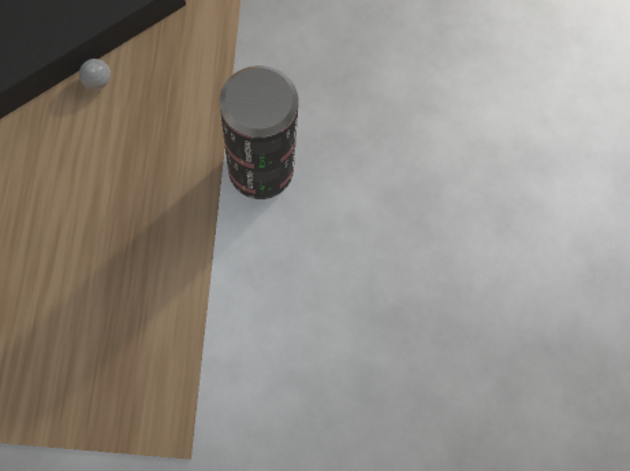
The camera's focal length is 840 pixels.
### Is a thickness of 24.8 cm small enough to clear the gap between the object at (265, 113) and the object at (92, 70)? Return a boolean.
False

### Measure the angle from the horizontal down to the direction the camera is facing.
73 deg

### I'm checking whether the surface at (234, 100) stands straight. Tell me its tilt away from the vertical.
90 deg

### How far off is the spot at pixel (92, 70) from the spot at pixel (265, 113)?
19.9 cm

